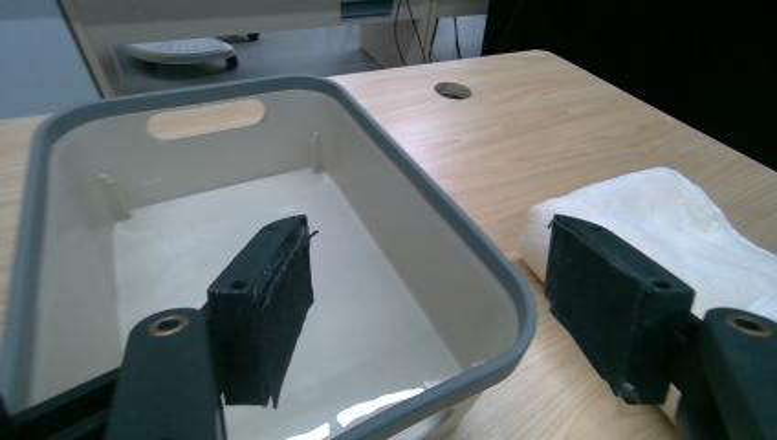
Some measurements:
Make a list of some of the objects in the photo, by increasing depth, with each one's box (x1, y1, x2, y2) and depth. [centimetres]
1. white towel: [519, 167, 777, 321], 29.7 cm
2. white plastic bin: [0, 77, 535, 438], 30.7 cm

